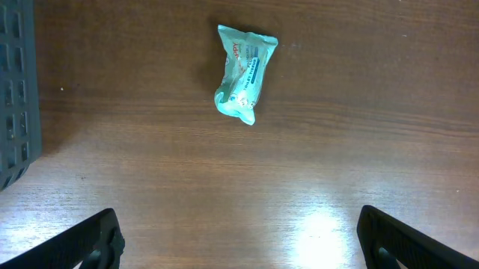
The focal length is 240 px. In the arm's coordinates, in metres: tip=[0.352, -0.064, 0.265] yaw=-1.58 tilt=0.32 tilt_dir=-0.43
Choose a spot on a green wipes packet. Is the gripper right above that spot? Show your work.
Green wipes packet: pixel (250, 47)
Where the gripper would land: (214, 128)
Gap right in the picture ≈ 0.044 m
Gap up in the picture ≈ 0.110 m
Picture right, in the arm's axes = (cos(yaw), sin(yaw)) = (cos(-1.58), sin(-1.58)) = (-0.009, -1.000)
Picture up, in the arm's axes = (-sin(yaw), cos(yaw)) = (1.000, -0.009)
Move = gap right * picture right + gap up * picture up = 0.044 * (-0.009, -1.000) + 0.110 * (1.000, -0.009) = (0.110, -0.045) m
New position = tip + move = (0.352, -0.064) + (0.110, -0.045) = (0.462, -0.109) m
Length of the move = sqrt(0.110^2 + (-0.045)^2) = 0.119 m
Lined up (within 0.02 m)? 0.119 >= 0.02, so no
